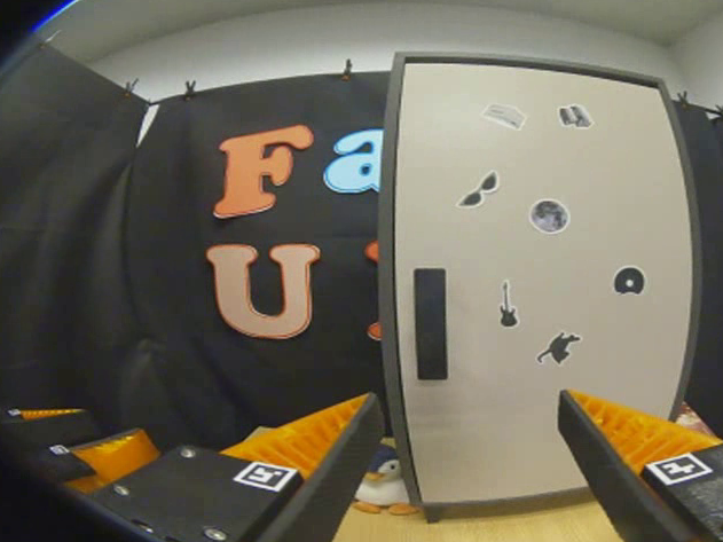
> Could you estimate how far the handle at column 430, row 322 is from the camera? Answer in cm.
37.8cm
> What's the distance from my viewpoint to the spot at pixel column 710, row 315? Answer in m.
0.807m
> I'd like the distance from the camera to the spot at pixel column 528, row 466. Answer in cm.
38.4cm
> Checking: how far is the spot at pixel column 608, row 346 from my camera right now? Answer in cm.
35.3cm
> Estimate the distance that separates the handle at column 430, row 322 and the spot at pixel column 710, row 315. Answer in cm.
118.1cm
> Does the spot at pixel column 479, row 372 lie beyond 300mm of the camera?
yep
